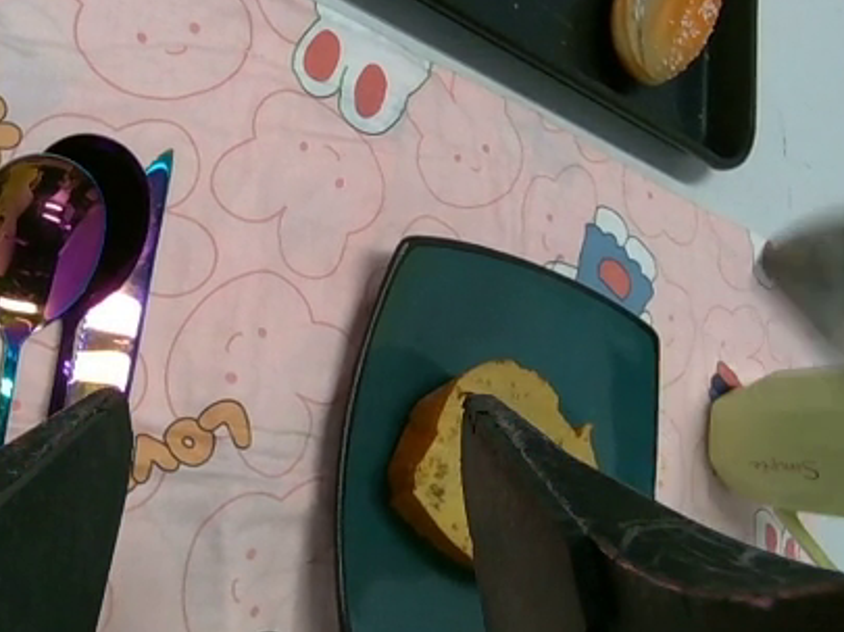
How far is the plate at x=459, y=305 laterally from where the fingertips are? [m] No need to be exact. My estimate is 0.06 meters to the right.
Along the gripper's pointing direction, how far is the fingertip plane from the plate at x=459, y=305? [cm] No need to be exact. 13 centimeters forward.
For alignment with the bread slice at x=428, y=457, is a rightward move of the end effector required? Yes
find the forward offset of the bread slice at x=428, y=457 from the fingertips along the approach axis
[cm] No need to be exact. The bread slice at x=428, y=457 is 7 centimeters ahead.
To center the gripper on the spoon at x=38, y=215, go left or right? That's left.
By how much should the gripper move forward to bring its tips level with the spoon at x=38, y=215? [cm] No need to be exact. Around 8 centimeters forward.
